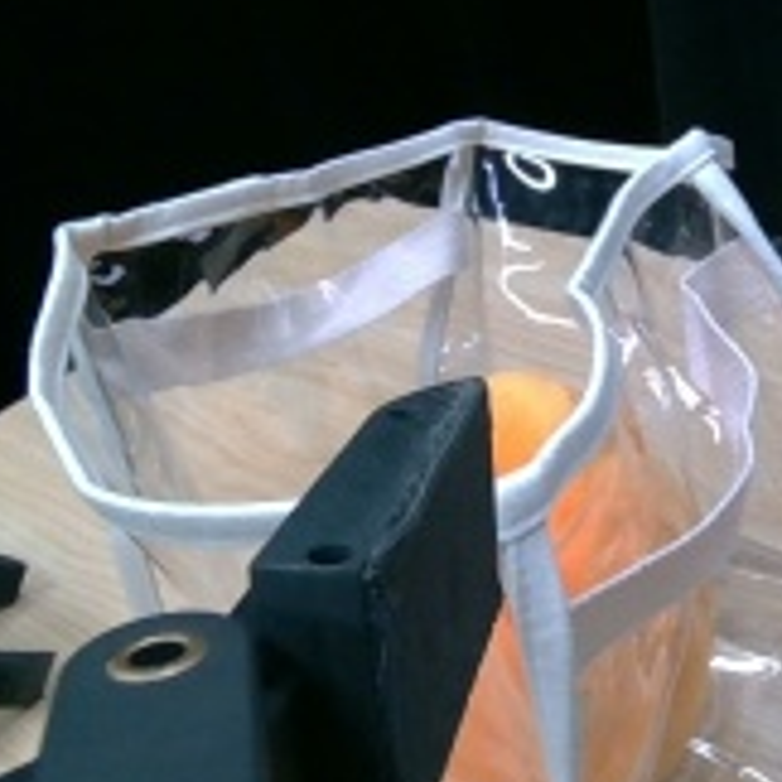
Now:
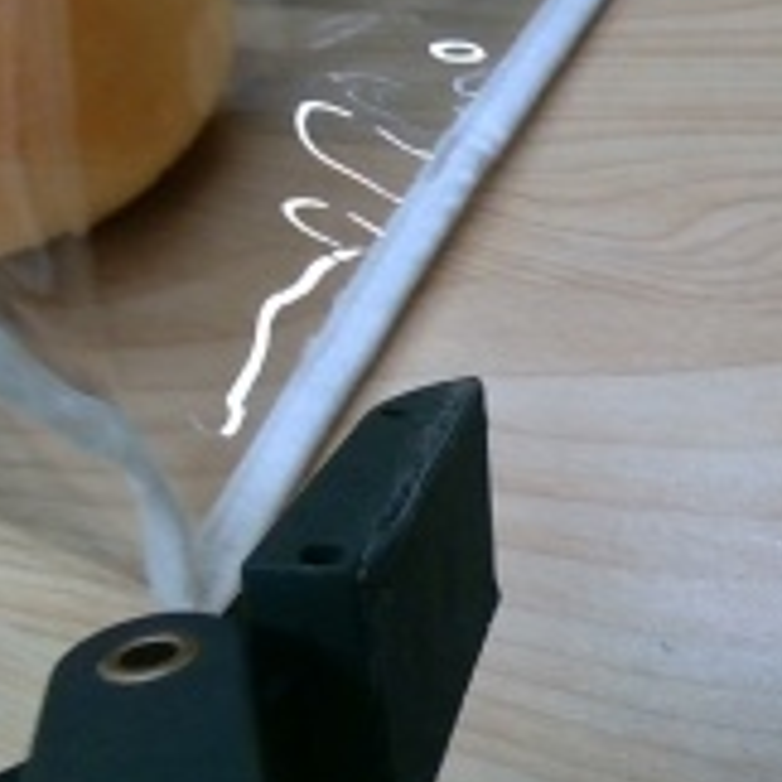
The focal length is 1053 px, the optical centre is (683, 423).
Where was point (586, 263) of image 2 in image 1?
out of view
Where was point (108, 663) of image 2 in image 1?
on the gripper
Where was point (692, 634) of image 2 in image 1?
out of view
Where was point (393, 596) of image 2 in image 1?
on the gripper
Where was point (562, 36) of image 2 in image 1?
out of view
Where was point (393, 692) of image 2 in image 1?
on the gripper
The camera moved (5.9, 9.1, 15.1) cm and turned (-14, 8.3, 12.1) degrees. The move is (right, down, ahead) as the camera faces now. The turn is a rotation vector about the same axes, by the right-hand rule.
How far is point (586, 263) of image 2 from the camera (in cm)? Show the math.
Match in image 1: out of view, so can't triangulate
Depth by eye ≈ 19.5 cm
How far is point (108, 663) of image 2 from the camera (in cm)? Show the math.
Match in image 1: it moves with the camera, so can't triangulate
Depth by eye ≈ 6.7 cm
